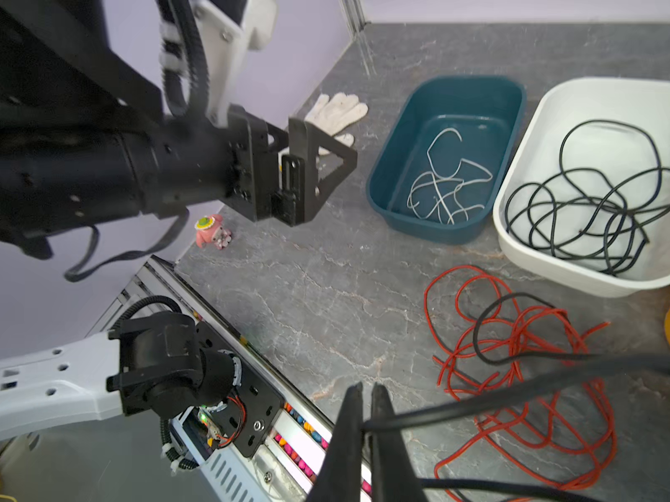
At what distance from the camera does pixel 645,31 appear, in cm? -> approx. 37.5 centimetres
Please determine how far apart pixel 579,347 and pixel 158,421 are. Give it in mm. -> approx. 538 millimetres
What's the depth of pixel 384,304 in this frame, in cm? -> approx. 36.7 centimetres
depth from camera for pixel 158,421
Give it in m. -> approx. 0.433 metres
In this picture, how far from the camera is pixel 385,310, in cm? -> approx. 36.3 centimetres
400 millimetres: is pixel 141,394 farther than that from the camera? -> no
